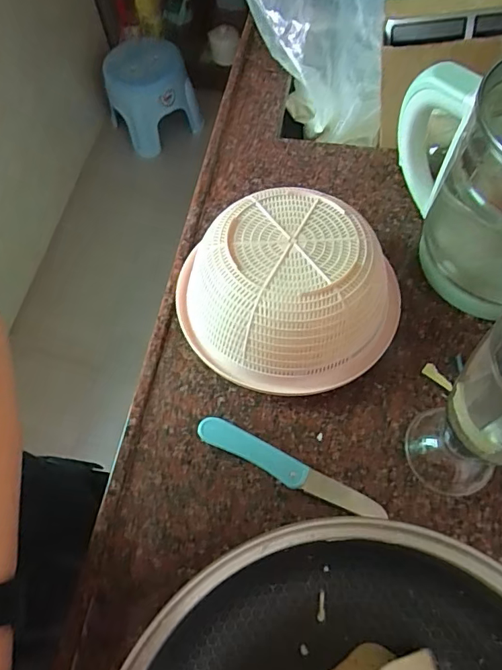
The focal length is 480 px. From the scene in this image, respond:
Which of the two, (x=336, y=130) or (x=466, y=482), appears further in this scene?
(x=336, y=130)

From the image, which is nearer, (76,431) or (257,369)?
(257,369)

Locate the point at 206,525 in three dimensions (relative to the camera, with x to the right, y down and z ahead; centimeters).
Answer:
(-3.6, 15.4, 39.1)

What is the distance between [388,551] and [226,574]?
0.375 feet

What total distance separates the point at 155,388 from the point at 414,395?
0.236 meters

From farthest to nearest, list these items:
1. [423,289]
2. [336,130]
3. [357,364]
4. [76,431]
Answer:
[76,431]
[336,130]
[423,289]
[357,364]

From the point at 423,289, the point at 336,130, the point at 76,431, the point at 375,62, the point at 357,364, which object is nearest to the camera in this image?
the point at 357,364

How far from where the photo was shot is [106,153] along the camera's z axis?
5.453ft

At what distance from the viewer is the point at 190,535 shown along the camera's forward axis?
1.272 feet

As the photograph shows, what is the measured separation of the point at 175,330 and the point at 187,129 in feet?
4.398

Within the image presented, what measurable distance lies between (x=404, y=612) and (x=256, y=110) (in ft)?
1.802

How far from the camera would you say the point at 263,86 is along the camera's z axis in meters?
0.622

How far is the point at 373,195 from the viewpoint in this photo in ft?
1.747

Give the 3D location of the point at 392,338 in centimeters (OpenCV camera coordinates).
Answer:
(13.1, 0.3, 44.6)

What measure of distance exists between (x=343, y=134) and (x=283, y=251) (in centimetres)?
31.7

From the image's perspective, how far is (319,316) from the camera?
378 millimetres

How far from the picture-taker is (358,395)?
433 mm

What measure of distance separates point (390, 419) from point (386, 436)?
0.016 m

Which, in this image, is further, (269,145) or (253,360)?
(269,145)

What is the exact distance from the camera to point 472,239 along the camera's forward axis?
0.452 meters

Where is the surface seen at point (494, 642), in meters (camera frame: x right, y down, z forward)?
(0.151, 0.192, 0.298)

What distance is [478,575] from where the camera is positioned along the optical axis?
262mm

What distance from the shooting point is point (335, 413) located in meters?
0.427
